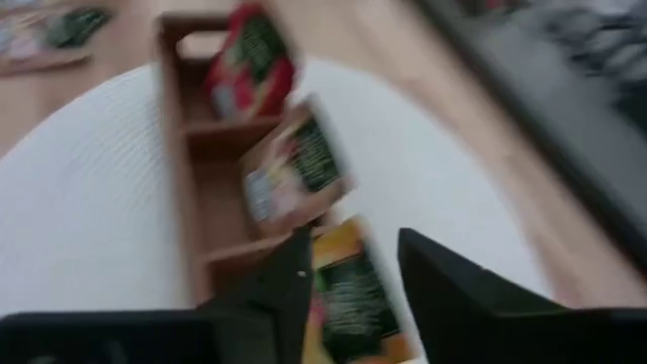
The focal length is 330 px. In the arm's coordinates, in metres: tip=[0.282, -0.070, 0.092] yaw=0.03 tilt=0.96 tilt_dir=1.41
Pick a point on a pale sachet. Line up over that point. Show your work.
Pale sachet: at (293, 174)
Spot straight below the gripper: (317, 284)
Gap right in the image ≈ -0.014 m
Gap up in the image ≈ 0.065 m
Image right, in the arm's axes = (cos(yaw), sin(yaw)) = (cos(0.03), sin(0.03)) = (1.000, 0.030)
Image up, in the arm's axes = (-sin(yaw), cos(yaw)) = (-0.030, 1.000)
Move = gap right × image right + gap up × image up = -0.014 × (1.000, 0.030) + 0.065 × (-0.030, 1.000) = (-0.016, 0.065) m
Goal = tip + move = (0.282, -0.070) + (-0.016, 0.065) = (0.266, -0.005) m
Distance to move = √((-0.016)² + 0.065²) = 0.067 m
Lined up already (within 0.02 m)? 0.067 ≥ 0.02, so no
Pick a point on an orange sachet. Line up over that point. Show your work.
Orange sachet: at (348, 288)
Spot straight below the gripper: (317, 284)
Gap right in the image ≈ 0.013 m
Gap up in the image ≈ -0.002 m
Image right, in the arm's axes = (cos(yaw), sin(yaw)) = (cos(0.03), sin(0.03)) = (1.000, 0.030)
Image up, in the arm's axes = (-sin(yaw), cos(yaw)) = (-0.030, 1.000)
Move = gap right × image right + gap up × image up = 0.013 × (1.000, 0.030) + (-0.002) × (-0.030, 1.000) = (0.013, -0.002) m
Goal = tip + move = (0.282, -0.070) + (0.013, -0.002) = (0.295, -0.072) m
Distance to move = √(0.013² + (-0.002)²) = 0.013 m
Lined up already (within 0.02 m)? 0.013 < 0.02, so yes
